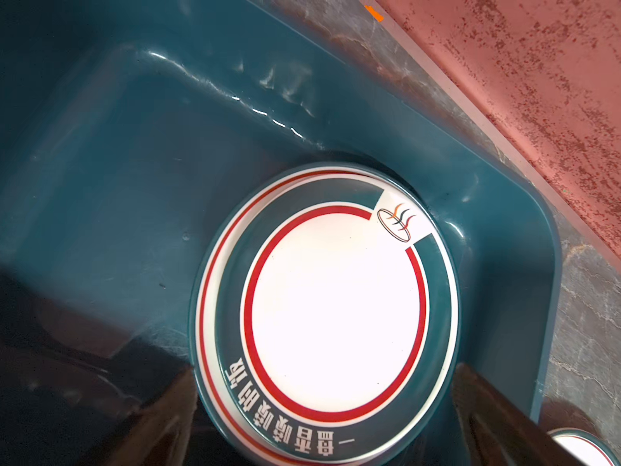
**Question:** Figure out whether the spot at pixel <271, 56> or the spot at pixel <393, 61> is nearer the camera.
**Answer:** It looks like the spot at pixel <271, 56> is nearer.

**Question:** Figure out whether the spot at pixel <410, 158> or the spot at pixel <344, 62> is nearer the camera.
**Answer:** It looks like the spot at pixel <344, 62> is nearer.

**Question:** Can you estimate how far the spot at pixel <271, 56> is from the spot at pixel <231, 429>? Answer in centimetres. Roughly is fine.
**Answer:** Roughly 21 centimetres.

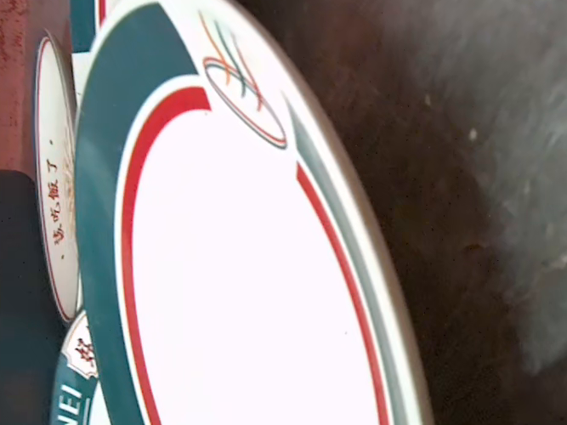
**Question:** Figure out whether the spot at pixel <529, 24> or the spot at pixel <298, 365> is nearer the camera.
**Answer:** It looks like the spot at pixel <529, 24> is nearer.

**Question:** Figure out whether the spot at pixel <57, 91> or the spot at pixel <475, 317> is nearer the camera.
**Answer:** It looks like the spot at pixel <475, 317> is nearer.

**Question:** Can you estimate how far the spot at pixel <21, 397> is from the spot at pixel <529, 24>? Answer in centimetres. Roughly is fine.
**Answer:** Roughly 56 centimetres.

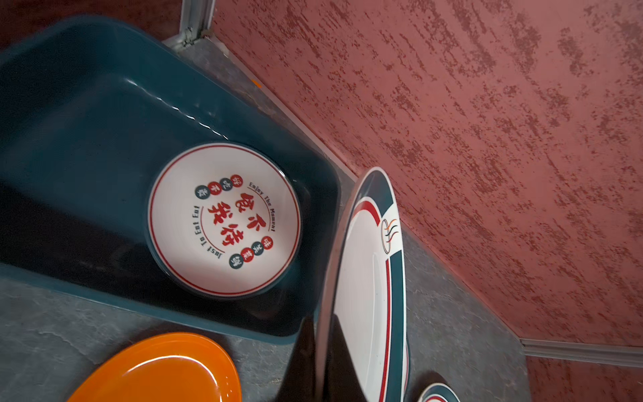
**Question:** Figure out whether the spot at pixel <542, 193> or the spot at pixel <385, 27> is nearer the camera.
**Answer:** It looks like the spot at pixel <385, 27> is nearer.

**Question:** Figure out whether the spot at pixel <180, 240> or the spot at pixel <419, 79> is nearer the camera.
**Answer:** It looks like the spot at pixel <180, 240> is nearer.

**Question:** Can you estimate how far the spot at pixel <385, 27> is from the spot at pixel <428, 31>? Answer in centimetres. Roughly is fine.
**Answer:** Roughly 6 centimetres.

